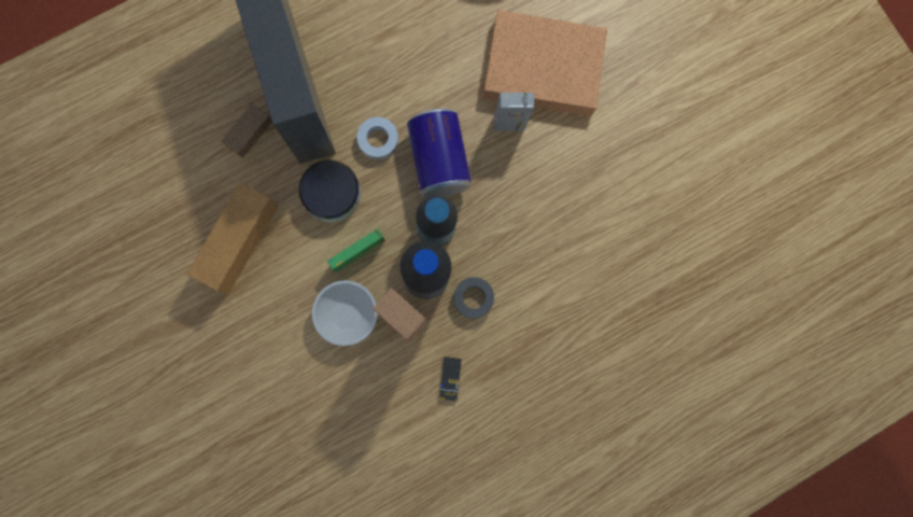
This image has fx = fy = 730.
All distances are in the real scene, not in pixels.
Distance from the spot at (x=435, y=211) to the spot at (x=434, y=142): 5in
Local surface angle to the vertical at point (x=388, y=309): 90 deg
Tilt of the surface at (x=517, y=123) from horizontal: 90 deg
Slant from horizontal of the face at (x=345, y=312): 0 deg
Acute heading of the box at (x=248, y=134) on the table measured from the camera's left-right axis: 54 deg
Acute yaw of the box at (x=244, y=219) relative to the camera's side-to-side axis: 63 deg
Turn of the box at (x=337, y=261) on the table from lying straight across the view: 34 deg
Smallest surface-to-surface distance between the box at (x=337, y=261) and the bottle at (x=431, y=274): 2in
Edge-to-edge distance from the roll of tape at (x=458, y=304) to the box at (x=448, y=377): 2in
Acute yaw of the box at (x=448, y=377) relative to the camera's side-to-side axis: 84 deg
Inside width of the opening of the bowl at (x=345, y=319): 3in
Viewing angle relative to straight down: 8 deg
